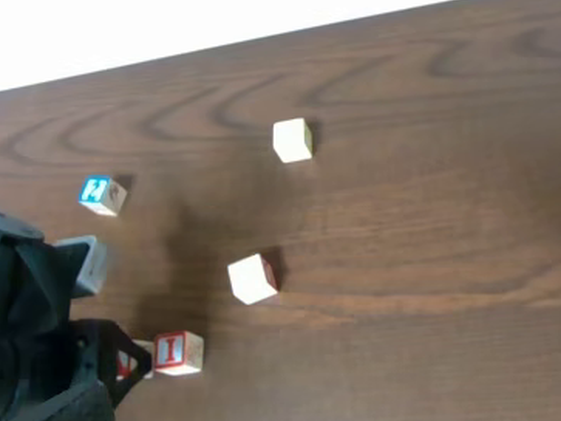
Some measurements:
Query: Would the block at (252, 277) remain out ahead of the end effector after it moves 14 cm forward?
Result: yes
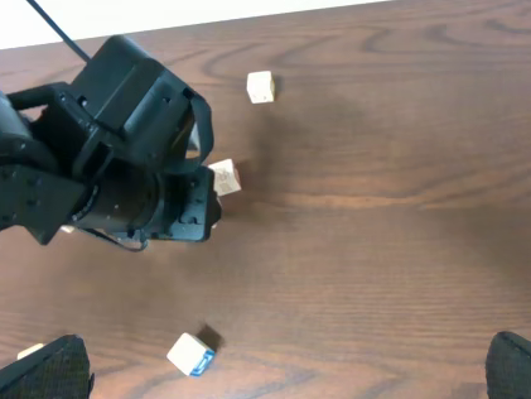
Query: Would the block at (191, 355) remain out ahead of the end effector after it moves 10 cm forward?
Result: yes
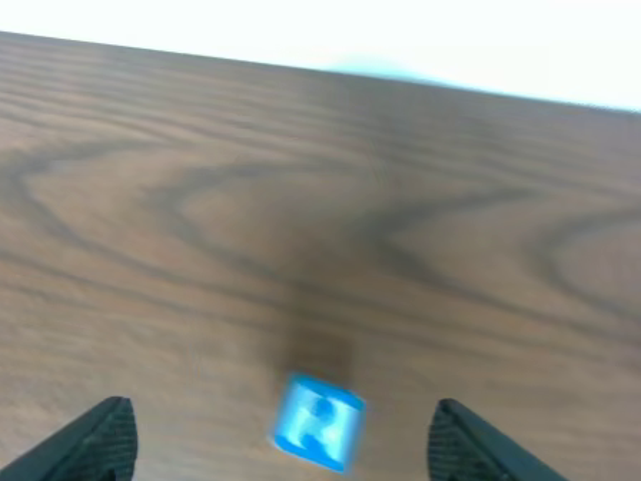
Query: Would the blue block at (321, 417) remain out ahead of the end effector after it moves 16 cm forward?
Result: no
